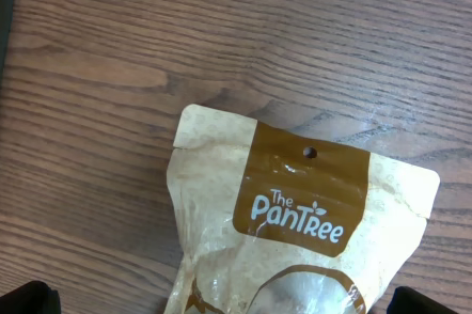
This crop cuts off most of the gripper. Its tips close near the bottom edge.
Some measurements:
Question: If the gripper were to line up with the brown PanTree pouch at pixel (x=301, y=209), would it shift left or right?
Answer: It's right for the brown PanTree pouch at pixel (x=301, y=209).

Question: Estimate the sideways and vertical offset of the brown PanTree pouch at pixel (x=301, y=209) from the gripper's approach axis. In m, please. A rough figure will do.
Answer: Aligning the claw with the brown PanTree pouch at pixel (x=301, y=209) in the end effector's frame takes 0.04m to the right and 0.02m down.

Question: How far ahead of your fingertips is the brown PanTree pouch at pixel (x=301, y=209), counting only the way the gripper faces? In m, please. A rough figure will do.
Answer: About 0.09m along the axis.

